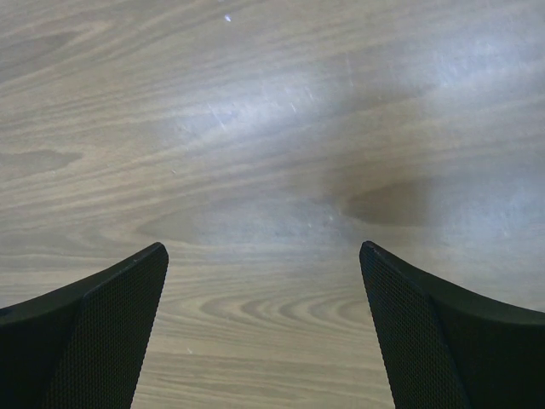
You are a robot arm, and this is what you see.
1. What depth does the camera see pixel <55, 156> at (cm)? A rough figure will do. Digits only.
26
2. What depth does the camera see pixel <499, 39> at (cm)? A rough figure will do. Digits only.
15
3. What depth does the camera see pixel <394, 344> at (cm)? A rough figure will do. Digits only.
11
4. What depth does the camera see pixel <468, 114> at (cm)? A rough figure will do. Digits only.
17
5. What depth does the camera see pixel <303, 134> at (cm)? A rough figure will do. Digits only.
20
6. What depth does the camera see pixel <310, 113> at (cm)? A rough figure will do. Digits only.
19
